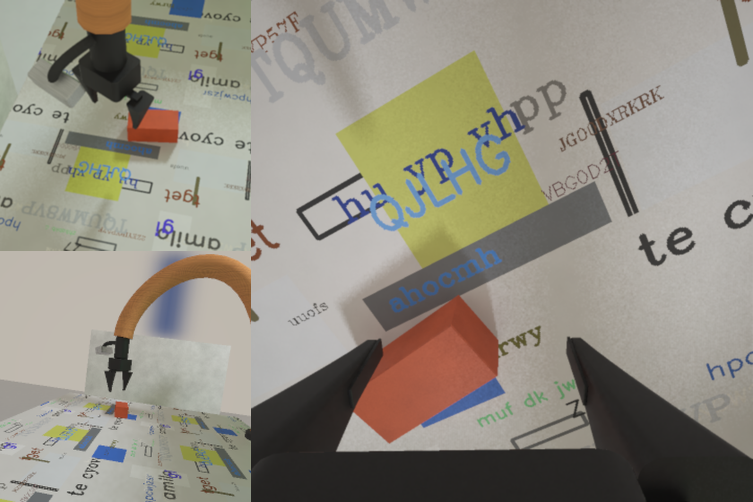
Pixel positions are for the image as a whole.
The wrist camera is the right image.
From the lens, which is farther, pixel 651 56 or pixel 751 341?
pixel 751 341

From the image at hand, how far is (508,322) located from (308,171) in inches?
5.38

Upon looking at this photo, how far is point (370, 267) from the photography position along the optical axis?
0.629ft

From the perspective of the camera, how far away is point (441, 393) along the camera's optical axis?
179mm

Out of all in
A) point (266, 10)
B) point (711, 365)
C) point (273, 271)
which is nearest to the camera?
point (266, 10)

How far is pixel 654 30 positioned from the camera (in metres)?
0.155

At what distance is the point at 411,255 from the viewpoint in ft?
0.622

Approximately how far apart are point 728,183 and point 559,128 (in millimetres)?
95

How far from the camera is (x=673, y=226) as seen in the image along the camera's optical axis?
18.5 cm

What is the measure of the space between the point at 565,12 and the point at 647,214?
0.348ft

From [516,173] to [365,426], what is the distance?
19.6cm

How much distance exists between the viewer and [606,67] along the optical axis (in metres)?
0.160

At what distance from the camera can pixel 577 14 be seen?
0.153m

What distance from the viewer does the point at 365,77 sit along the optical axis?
0.526ft

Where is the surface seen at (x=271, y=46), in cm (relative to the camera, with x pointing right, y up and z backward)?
(-10.7, 9.4, -15.6)

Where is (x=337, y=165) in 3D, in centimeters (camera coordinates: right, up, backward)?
(-8.4, 4.4, -17.3)

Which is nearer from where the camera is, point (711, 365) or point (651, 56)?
point (651, 56)
